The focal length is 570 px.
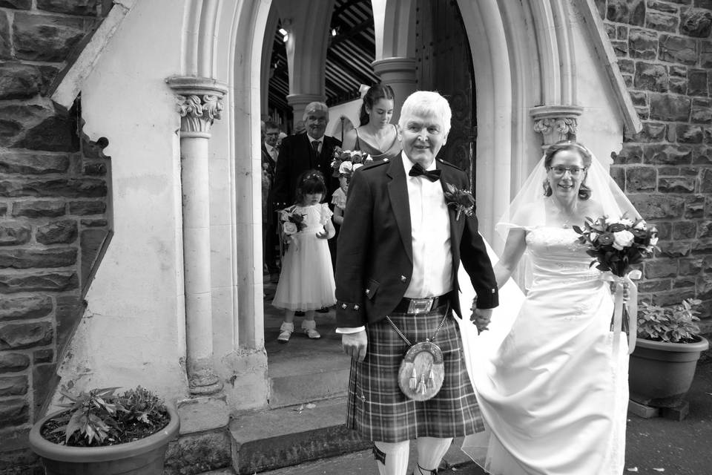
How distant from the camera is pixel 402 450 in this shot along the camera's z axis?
2.42m

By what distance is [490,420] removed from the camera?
3.09 meters

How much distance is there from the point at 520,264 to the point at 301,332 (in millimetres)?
1985

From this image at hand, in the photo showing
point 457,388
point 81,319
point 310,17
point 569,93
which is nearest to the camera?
point 457,388

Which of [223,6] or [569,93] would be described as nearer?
[223,6]

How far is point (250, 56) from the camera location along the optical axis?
142 inches

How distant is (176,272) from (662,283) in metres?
4.50

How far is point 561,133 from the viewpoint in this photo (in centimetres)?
464

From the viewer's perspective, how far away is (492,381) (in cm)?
316

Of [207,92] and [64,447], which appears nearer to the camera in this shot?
[64,447]

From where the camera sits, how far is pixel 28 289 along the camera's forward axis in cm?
309

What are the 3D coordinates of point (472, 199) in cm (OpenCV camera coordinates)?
(50, -16, 242)

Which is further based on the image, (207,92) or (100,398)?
(207,92)

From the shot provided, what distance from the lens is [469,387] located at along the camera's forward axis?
2.57 metres

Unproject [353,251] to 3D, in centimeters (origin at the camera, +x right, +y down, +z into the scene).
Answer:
(-1, 6, 231)

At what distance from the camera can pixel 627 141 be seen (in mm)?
5145

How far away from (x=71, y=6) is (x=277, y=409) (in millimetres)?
2654

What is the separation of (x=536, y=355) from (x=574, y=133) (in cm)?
243

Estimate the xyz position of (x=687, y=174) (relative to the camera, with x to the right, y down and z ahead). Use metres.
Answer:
(3.20, -0.61, 5.50)

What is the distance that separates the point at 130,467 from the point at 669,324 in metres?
4.01

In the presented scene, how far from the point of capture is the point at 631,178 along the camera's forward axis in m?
5.20

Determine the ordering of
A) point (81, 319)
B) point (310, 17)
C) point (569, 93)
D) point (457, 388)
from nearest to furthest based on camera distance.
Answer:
point (457, 388) → point (81, 319) → point (569, 93) → point (310, 17)

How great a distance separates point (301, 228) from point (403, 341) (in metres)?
2.48
